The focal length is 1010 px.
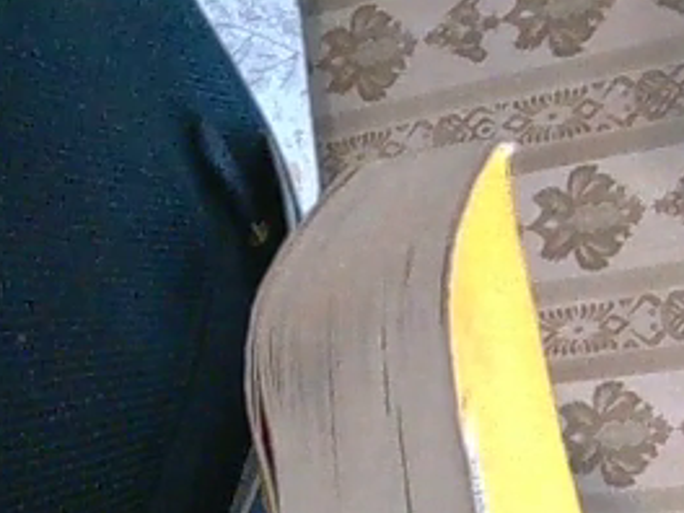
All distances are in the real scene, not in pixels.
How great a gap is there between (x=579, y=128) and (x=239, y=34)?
0.229 metres

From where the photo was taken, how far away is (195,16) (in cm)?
29.0

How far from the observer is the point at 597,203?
2.160 ft

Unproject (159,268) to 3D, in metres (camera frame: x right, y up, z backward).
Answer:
(-0.042, -0.003, -0.235)

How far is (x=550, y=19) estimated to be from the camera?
68.5cm

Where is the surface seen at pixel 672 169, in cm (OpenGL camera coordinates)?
(20.8, 5.3, -64.3)

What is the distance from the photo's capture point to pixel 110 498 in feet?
0.636

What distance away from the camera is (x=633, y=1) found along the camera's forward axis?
0.665 m

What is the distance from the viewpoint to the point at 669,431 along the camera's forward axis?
62.3cm

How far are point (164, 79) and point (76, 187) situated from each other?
0.057 meters

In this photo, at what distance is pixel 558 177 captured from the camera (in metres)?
0.670

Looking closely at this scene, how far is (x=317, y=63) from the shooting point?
0.747 meters

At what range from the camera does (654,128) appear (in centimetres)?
65.0

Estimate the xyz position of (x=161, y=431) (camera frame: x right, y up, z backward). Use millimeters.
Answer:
(-39, -38, -217)
